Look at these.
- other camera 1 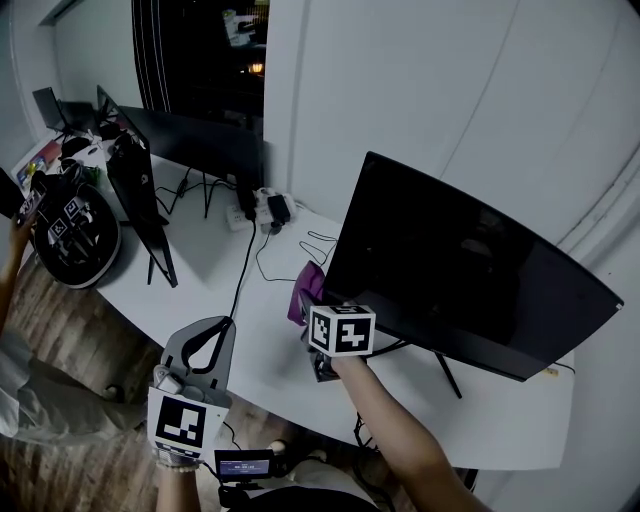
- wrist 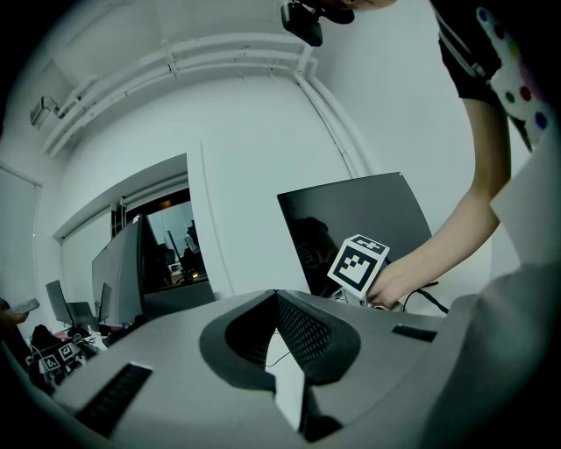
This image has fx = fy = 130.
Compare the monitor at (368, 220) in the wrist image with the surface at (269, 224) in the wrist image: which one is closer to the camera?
the monitor at (368, 220) in the wrist image
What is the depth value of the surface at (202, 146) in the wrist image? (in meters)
around 0.742 metres
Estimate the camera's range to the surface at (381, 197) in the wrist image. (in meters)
around 0.410 metres
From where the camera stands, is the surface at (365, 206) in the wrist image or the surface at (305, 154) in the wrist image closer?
the surface at (365, 206) in the wrist image
